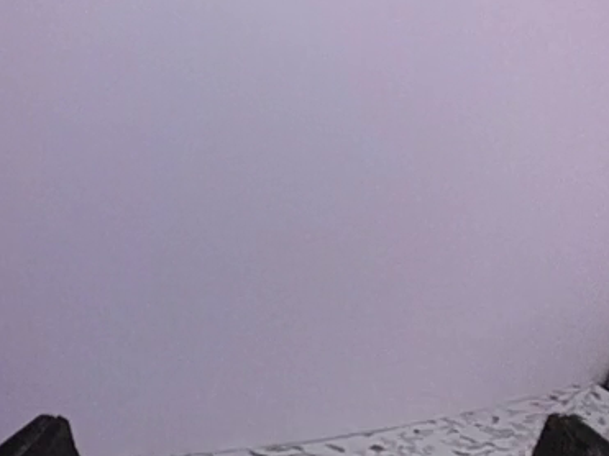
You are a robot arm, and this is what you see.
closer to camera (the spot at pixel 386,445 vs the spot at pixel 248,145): spot at pixel 248,145
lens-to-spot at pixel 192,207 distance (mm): 580
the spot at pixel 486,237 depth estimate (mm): 742
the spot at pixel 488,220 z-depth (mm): 735
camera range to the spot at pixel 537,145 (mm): 736
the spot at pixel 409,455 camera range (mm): 717
